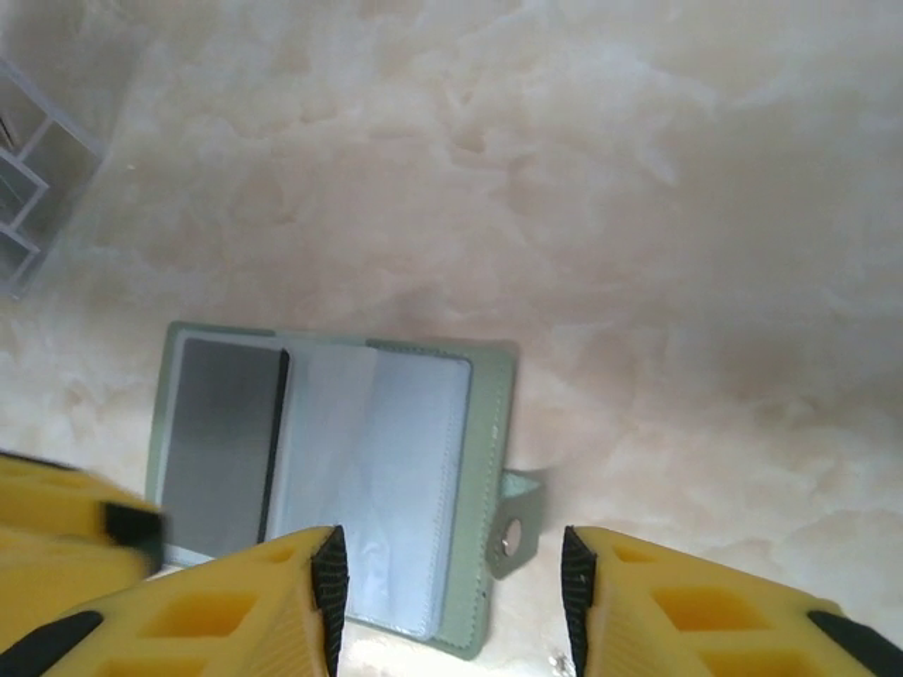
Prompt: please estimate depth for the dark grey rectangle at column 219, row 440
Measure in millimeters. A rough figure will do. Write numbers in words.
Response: two hundred thirty-four millimetres

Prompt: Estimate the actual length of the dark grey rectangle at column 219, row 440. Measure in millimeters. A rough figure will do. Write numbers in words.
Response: eighty-nine millimetres

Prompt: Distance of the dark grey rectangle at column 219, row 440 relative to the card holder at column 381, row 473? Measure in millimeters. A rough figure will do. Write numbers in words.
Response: eighty millimetres

